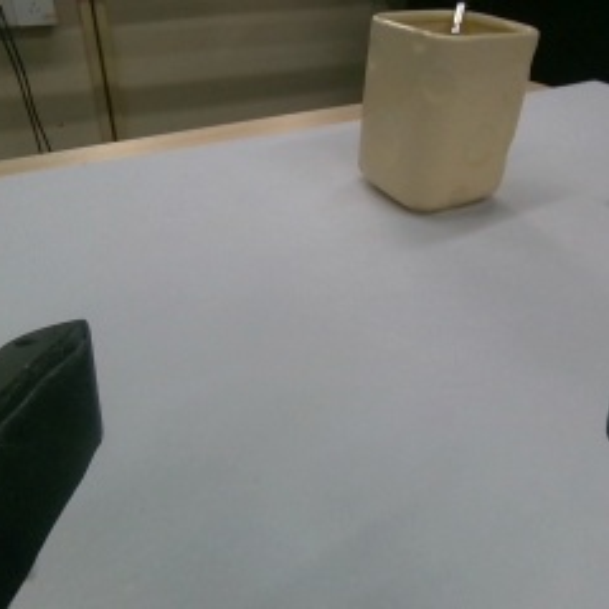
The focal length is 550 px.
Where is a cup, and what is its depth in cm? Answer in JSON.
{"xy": [447, 79], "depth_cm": 30.5}
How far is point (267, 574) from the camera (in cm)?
16.9
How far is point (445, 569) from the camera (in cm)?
17.2
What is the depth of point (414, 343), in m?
0.258
